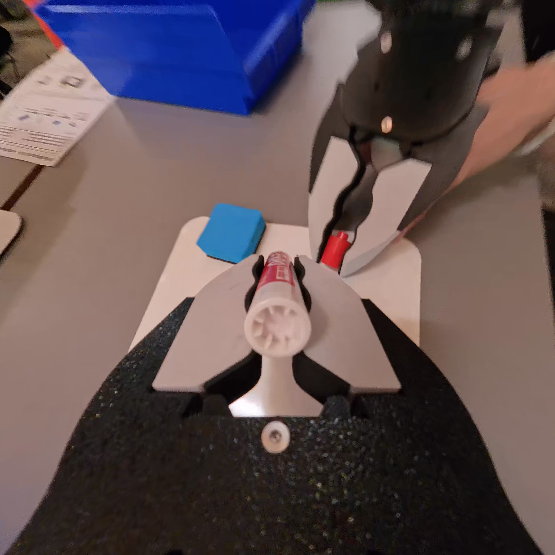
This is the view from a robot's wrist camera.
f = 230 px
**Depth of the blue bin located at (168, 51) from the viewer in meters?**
Approximately 0.261 metres

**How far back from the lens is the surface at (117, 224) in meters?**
Approximately 0.268 metres

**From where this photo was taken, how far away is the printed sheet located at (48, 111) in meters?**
Approximately 0.393 metres

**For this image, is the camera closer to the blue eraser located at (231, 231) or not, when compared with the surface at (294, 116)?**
Yep

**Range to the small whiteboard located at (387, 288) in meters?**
Approximately 0.192 metres

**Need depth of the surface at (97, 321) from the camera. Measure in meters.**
Approximately 0.222 metres

